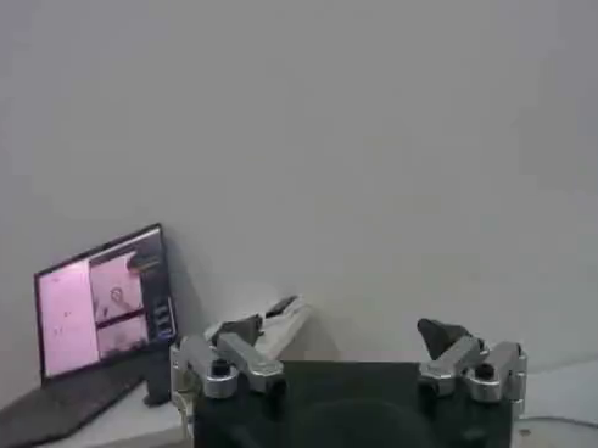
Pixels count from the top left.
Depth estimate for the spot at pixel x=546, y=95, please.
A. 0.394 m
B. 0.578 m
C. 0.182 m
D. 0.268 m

B

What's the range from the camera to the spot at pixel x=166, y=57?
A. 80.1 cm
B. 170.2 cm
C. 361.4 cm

A

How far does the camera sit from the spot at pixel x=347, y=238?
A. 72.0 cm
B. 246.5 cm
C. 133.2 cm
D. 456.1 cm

A

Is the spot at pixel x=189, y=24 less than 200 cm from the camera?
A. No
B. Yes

B

